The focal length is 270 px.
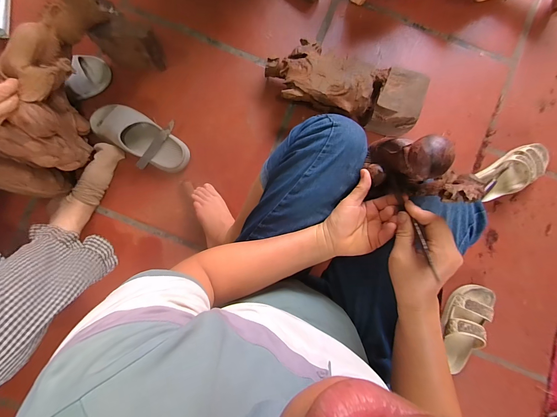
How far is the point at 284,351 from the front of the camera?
0.888 ft

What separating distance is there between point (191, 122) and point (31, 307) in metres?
0.49

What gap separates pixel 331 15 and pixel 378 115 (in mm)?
330

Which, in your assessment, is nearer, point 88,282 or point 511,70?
point 88,282

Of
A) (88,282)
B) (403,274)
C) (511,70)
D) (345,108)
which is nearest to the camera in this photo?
(403,274)

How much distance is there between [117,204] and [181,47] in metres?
0.43

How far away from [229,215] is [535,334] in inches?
32.37

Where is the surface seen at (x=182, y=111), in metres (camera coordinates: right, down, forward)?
(-0.247, -0.249, 0.696)

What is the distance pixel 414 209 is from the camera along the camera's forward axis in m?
0.32

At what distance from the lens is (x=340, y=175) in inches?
16.01

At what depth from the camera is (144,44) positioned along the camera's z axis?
613 mm

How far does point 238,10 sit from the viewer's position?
0.71 meters

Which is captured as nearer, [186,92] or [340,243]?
[340,243]

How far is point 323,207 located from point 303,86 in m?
0.36

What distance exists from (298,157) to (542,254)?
0.72 m

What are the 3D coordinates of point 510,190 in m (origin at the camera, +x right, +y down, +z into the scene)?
(0.572, -0.045, 0.667)

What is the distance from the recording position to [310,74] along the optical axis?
63.2 centimetres

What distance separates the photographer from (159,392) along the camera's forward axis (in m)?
0.16

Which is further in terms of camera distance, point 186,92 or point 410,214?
point 186,92

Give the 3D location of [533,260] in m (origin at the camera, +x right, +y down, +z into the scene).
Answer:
(0.645, 0.131, 0.683)

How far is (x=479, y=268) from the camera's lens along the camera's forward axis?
70.8 cm

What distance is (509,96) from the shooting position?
71.9 cm

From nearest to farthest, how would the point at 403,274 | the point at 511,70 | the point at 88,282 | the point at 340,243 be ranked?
the point at 403,274 < the point at 340,243 < the point at 88,282 < the point at 511,70
